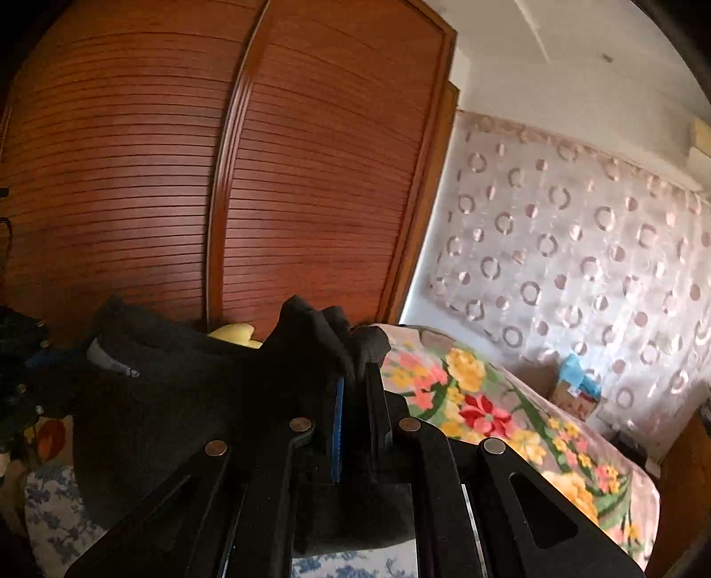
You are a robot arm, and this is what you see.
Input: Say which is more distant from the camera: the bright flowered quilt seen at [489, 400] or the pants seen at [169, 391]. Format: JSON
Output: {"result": "bright flowered quilt"}
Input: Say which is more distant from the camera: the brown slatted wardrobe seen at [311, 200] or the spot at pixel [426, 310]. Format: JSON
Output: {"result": "spot at pixel [426, 310]"}
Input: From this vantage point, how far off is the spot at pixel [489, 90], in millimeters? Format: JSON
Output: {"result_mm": 1403}
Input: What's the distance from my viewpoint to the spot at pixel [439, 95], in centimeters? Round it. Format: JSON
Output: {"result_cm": 79}
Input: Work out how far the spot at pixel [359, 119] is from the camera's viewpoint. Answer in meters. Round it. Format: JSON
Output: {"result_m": 0.69}
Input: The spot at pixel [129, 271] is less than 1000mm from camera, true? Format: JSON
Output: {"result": true}
